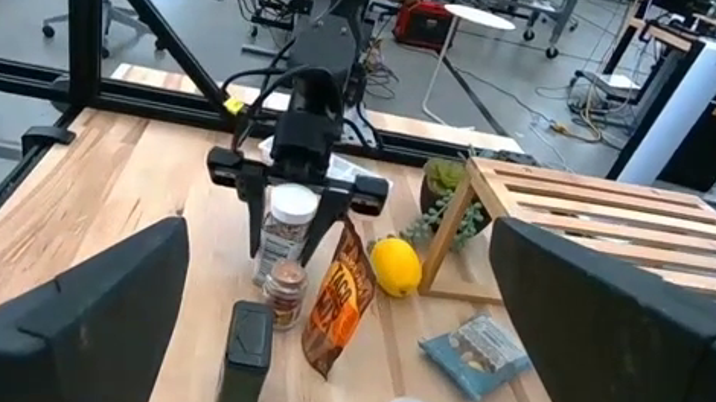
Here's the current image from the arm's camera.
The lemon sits 509 mm from the camera.
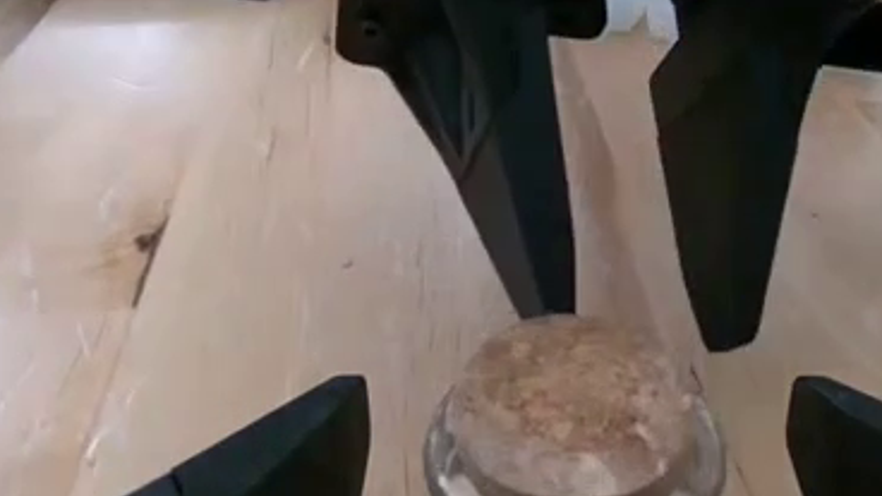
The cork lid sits 94 mm from the camera.
